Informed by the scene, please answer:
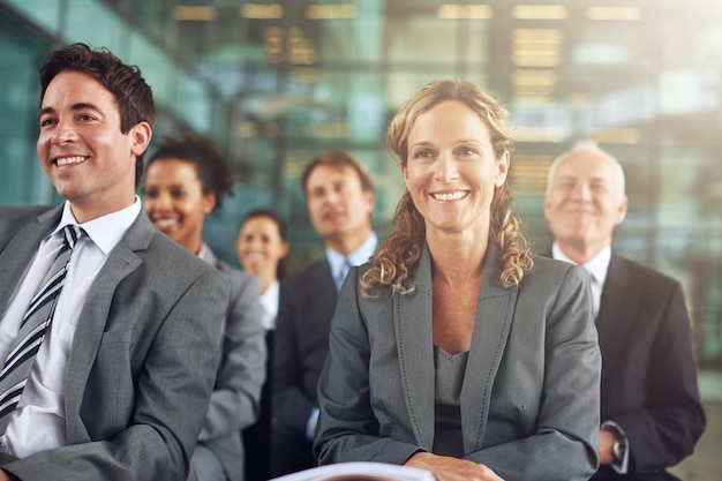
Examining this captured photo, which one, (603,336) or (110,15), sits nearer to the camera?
(603,336)

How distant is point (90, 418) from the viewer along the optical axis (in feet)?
6.43

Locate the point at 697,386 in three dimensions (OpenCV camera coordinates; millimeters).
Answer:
(1011, 440, 2473)

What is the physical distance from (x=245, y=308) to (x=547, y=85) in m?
5.46

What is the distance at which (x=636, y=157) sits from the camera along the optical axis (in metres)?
7.66

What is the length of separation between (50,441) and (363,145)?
6.28 metres

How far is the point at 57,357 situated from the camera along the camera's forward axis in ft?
6.50

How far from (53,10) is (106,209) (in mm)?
4753

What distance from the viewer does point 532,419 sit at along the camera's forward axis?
179 cm

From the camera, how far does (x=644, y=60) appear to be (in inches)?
301

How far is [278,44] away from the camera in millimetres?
8250

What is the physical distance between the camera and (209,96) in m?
8.59

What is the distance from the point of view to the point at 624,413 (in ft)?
7.75

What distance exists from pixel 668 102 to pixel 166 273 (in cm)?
663

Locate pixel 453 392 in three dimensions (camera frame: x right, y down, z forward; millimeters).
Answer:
(205, 337, 1819)

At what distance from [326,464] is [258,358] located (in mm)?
1226

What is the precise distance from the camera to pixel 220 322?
2.17 m

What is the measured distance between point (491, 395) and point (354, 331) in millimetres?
352

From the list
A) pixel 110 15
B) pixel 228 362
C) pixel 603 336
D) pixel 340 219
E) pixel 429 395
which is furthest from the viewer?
pixel 110 15

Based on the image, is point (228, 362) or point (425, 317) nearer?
point (425, 317)

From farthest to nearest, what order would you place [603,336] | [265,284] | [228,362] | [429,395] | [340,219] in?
[265,284], [340,219], [228,362], [603,336], [429,395]

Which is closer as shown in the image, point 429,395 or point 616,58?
point 429,395

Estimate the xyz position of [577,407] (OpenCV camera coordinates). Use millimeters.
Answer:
(464, 359, 1767)
